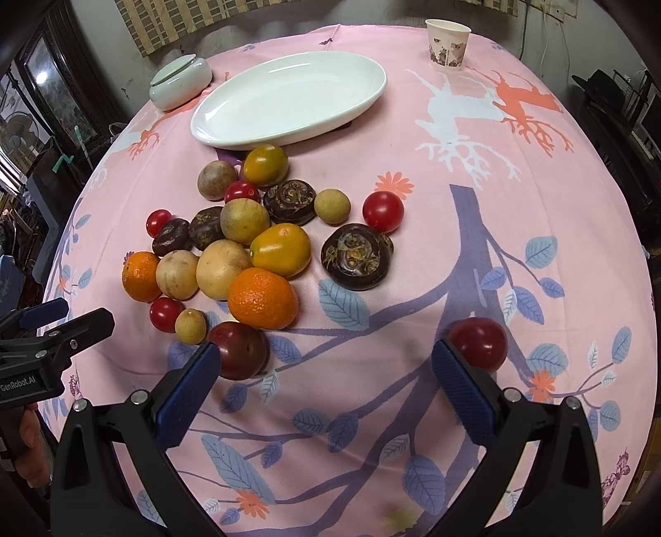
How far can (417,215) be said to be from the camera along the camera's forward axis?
188 millimetres

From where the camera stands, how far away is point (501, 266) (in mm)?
161

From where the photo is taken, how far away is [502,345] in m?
0.116

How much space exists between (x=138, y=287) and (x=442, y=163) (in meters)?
0.295

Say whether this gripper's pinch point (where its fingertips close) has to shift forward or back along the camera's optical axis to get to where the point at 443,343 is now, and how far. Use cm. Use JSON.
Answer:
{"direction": "back", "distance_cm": 2.6}

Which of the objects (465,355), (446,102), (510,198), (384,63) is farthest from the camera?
(384,63)

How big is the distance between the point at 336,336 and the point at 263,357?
0.050 metres

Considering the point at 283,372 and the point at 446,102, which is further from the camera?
the point at 446,102

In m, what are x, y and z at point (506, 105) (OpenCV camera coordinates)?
(0.238, -0.219, 0.219)

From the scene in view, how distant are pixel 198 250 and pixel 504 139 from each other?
13.30 inches

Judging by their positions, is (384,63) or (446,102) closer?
(446,102)

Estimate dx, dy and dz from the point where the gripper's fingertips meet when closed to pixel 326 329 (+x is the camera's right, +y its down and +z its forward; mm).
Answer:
(-2, 3, 38)

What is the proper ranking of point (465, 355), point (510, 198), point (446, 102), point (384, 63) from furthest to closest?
point (384, 63) → point (446, 102) → point (510, 198) → point (465, 355)

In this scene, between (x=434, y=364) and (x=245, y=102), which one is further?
(x=245, y=102)

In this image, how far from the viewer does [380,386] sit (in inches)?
5.76

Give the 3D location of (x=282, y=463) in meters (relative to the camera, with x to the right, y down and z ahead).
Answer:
(-0.029, 0.125, 0.128)

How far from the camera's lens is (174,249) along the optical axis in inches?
7.89

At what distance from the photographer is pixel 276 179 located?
0.209 meters

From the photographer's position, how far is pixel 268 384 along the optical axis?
158 mm

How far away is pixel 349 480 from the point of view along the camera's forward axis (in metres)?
0.123

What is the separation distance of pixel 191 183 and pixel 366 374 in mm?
267

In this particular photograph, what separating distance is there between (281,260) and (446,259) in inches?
4.62

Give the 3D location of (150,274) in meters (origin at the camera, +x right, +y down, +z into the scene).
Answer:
(-0.153, 0.004, 0.182)

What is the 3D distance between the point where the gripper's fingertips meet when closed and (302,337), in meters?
0.043

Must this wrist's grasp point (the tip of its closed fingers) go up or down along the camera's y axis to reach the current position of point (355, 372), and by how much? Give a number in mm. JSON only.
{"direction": "down", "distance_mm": 29}

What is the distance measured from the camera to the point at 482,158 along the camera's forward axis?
19.9cm

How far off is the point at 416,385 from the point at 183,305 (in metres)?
0.189
